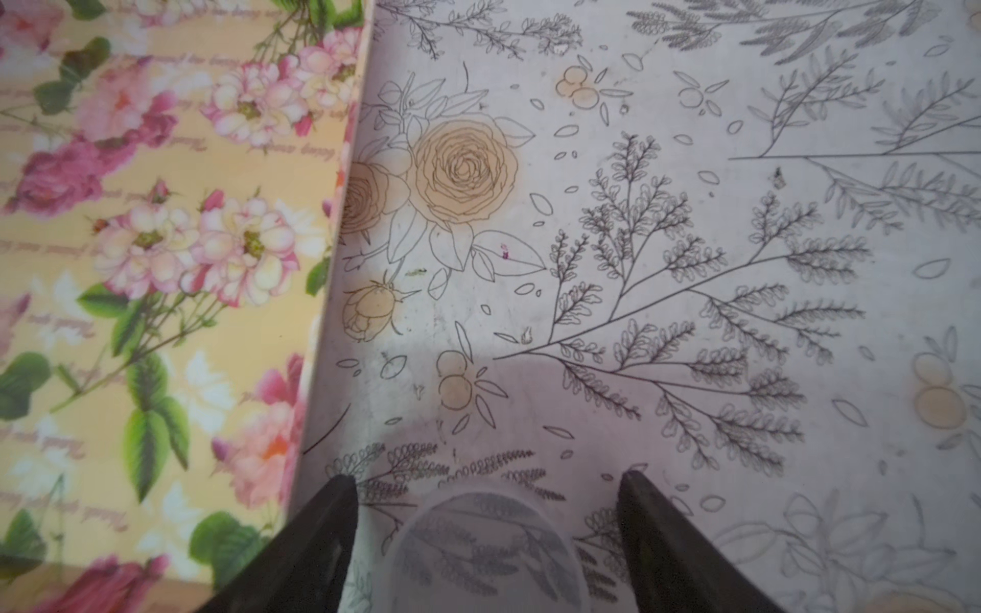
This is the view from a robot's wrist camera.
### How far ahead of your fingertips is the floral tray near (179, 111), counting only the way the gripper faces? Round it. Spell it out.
Eight centimetres.

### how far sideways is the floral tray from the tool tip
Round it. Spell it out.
Left by twelve centimetres.

